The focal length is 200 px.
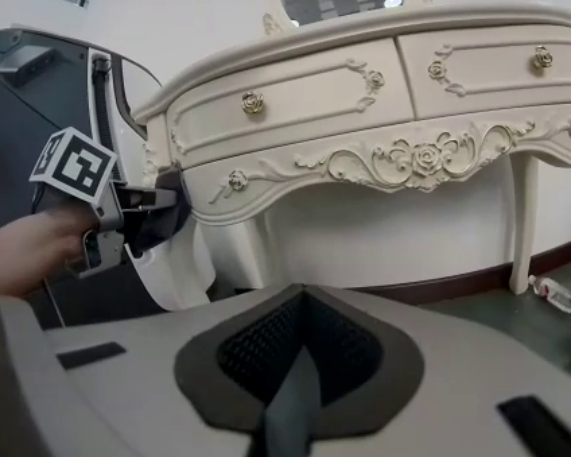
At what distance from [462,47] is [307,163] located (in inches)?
10.31

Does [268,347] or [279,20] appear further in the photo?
[279,20]

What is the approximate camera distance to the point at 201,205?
0.307 m

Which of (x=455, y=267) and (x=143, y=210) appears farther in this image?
(x=455, y=267)

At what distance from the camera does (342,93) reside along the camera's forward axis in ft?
0.697

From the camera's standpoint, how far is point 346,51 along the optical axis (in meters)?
0.193

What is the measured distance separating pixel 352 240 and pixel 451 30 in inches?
24.77

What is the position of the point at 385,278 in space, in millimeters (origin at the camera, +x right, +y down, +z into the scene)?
(356, 190, 695)

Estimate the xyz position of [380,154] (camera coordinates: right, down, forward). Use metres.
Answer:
(0.114, -0.086, 0.216)

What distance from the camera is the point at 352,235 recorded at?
2.246ft

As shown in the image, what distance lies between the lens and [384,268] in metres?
0.685

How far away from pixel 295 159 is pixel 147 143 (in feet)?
1.011

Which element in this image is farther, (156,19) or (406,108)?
(156,19)

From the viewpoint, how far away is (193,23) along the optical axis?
601 mm

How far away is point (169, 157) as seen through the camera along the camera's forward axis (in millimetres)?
337

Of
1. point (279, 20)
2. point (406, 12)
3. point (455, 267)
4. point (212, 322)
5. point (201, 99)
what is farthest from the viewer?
point (455, 267)

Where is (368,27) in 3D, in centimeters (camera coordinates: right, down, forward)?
(9.9, -24.2, 16.2)

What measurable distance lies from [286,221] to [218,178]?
47.9cm

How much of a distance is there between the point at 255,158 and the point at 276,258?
584 mm

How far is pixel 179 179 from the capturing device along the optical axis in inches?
11.89

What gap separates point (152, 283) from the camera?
48.1 centimetres

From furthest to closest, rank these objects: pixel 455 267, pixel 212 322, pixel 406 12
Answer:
pixel 455 267 → pixel 406 12 → pixel 212 322

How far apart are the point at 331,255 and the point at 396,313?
0.667 meters
